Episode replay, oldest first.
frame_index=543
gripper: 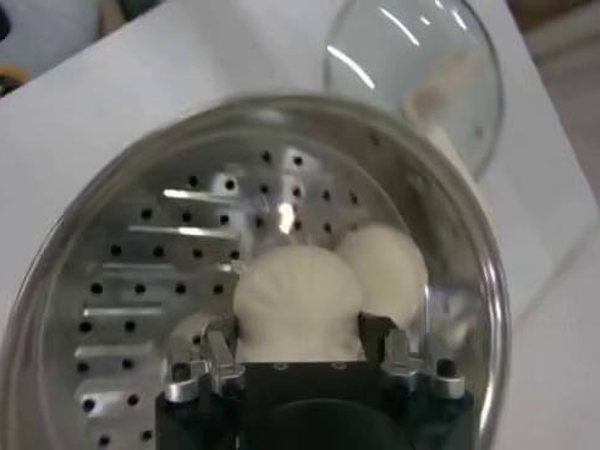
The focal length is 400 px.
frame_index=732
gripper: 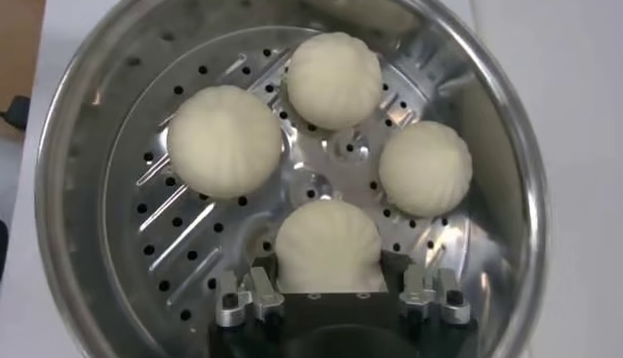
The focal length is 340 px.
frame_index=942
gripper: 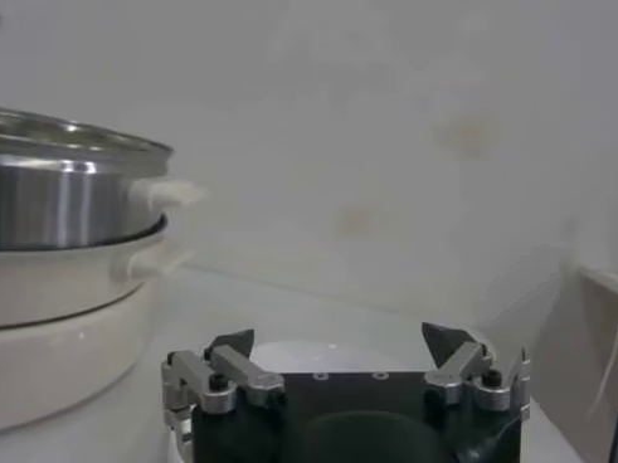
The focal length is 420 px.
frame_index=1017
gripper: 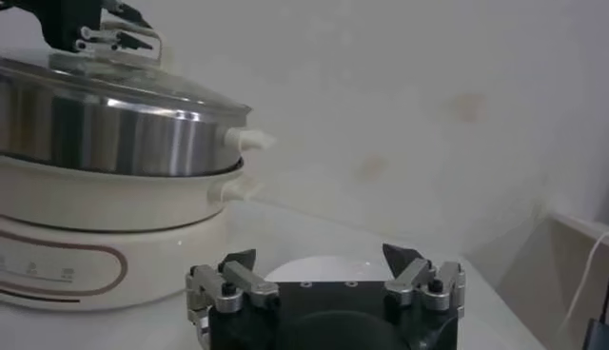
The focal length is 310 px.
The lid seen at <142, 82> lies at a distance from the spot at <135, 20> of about 12.7 centimetres.
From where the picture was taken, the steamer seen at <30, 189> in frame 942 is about 27.8 centimetres away.
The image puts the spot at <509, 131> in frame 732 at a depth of 24.6 centimetres.
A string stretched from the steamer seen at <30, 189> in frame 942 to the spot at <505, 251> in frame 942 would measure 67.2 centimetres.
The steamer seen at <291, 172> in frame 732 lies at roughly 25.9 centimetres from the camera.
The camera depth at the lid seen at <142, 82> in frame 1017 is 28.9 centimetres.
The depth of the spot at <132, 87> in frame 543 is 38.1 centimetres.
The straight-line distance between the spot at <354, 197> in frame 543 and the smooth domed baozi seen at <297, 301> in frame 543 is 11.7 centimetres.
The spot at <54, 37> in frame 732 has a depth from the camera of 39.0 centimetres.
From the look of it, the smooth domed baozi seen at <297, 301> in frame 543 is 22.3 centimetres from the camera.
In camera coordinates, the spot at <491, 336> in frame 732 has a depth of 20.9 centimetres.
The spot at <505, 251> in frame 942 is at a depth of 69.8 centimetres.
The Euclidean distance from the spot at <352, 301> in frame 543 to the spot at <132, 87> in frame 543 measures 30.0 centimetres.
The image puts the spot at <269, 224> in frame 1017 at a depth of 61.8 centimetres.
